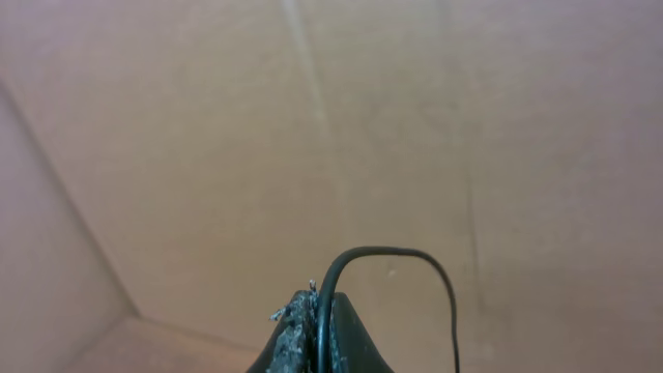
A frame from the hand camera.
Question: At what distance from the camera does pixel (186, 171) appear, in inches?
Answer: Pixel (186, 171) sits about 19.7in away.

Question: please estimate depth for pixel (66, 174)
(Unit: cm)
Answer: That's 70.7cm.

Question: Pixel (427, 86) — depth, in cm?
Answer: I'd estimate 29.4cm.

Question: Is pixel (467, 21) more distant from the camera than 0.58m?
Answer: no

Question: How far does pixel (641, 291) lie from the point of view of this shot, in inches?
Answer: It's roughly 11.4in from the lens.

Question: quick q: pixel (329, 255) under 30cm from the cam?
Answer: no

